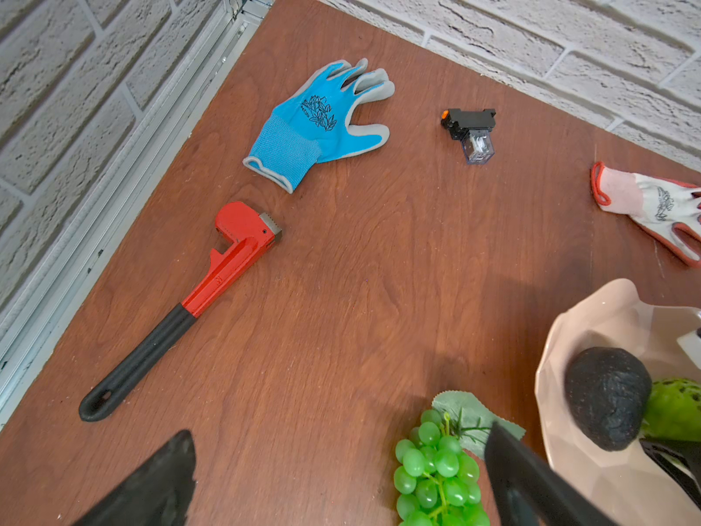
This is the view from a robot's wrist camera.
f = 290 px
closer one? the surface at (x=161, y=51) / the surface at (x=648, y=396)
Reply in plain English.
The nearer one is the surface at (x=648, y=396).
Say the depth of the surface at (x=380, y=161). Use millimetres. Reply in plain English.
Depth: 381mm.
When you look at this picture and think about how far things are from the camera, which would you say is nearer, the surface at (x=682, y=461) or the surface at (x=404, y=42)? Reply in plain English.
The surface at (x=682, y=461), I think.
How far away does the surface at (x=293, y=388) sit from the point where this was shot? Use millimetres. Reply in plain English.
The depth is 277mm.
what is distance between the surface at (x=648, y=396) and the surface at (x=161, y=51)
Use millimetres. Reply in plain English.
That's roughly 648mm.
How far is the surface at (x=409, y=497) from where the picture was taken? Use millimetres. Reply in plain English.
240mm or so.
